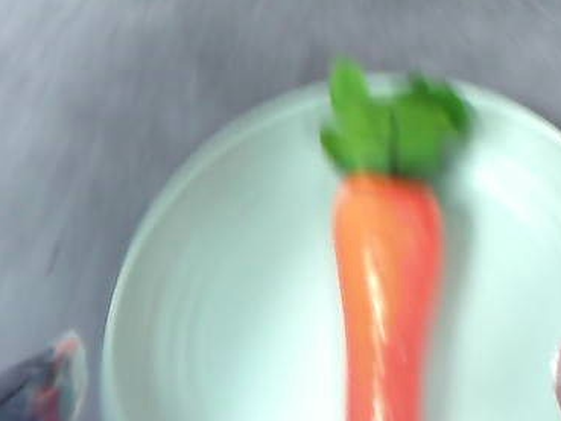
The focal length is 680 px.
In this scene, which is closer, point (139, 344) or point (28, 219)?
point (139, 344)

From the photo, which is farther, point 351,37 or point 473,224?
point 351,37

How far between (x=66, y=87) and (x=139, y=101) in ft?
0.15

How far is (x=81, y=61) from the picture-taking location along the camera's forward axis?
0.36m

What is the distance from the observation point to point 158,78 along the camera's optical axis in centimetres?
34.0

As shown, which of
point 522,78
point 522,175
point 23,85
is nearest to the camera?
point 522,175

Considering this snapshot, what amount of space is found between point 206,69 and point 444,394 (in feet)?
0.61

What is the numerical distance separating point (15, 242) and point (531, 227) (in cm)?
23.3

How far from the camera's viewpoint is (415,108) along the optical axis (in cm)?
23.5

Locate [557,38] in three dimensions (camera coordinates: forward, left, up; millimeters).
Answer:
(278, -114, 71)

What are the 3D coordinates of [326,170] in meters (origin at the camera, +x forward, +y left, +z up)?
(0.292, -0.020, 0.017)

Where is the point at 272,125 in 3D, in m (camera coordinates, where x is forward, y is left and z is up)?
(0.306, 0.003, 0.038)

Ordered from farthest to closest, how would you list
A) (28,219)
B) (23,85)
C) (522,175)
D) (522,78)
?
(23,85), (28,219), (522,78), (522,175)

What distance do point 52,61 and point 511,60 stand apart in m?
0.23

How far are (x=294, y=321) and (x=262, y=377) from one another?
25mm

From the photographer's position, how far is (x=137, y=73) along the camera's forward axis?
346 mm

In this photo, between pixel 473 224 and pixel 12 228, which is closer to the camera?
pixel 473 224

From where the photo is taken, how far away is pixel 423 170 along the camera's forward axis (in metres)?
0.25

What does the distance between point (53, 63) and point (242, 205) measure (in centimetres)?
14.2

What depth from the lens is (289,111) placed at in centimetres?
29.9

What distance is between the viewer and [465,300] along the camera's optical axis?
0.25 meters

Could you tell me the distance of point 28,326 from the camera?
12.34 inches

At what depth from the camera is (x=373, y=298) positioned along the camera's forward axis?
0.23 meters
